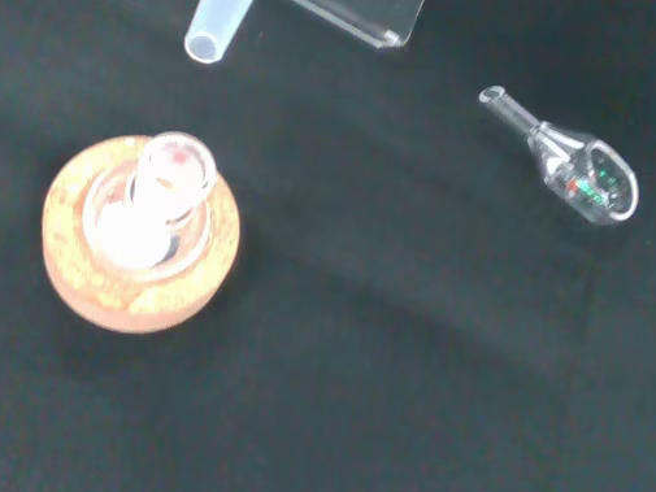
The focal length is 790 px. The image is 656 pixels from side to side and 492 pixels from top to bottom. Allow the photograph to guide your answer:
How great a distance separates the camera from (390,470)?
362 millimetres

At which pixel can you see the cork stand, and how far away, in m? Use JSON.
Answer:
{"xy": [68, 236], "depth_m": 0.315}

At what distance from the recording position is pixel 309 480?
0.350 metres

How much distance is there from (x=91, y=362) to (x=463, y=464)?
17.4 centimetres

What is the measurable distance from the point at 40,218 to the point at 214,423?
0.116m

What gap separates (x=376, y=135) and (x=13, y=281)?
0.190 meters

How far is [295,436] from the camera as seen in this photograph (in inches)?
13.93

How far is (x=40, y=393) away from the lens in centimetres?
32.7

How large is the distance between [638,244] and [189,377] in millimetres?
265

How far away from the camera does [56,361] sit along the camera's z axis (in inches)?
13.12

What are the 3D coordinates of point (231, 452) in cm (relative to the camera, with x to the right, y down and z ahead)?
(-4.1, 8.8, 34.3)

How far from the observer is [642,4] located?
20.33 inches

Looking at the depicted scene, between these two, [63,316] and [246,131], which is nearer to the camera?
[63,316]

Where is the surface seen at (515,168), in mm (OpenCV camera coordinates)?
(105, -44, 440)

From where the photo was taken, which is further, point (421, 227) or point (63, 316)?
point (421, 227)

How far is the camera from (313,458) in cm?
35.3

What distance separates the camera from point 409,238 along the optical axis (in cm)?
40.4
